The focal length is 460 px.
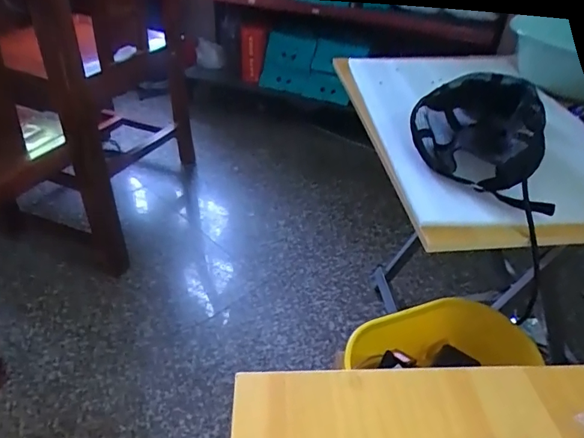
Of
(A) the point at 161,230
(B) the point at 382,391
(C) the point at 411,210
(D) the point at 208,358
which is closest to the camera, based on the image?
(B) the point at 382,391

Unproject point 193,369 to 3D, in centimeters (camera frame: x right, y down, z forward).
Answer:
(-20.4, 31.1, 94.9)

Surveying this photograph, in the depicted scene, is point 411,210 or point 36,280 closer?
point 411,210

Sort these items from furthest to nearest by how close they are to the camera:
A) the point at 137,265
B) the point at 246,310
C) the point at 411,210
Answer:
the point at 137,265 → the point at 246,310 → the point at 411,210

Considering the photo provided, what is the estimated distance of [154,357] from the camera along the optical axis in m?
0.975

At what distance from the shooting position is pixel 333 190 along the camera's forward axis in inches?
55.84

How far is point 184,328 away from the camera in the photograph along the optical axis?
1.049 metres

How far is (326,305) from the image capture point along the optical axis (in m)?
1.091

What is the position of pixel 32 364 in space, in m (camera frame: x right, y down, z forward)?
(-0.537, 0.300, 0.947)

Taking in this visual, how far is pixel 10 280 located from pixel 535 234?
3.777 ft

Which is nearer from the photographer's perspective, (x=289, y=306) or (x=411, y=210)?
(x=411, y=210)

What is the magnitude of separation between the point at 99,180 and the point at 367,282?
70.3 centimetres

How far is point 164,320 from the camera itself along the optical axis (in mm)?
1049

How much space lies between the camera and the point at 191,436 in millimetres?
841

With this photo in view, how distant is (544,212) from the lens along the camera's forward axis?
1.626 ft

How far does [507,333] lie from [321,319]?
48.3 cm

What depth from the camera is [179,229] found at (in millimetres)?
1339

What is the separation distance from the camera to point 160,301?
3.594ft

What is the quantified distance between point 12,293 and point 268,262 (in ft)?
2.046

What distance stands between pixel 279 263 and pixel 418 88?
60.8 centimetres

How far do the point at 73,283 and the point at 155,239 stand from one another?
260 millimetres

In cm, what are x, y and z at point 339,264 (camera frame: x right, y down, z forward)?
(12.5, 11.9, 120.1)

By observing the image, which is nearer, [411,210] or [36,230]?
[411,210]
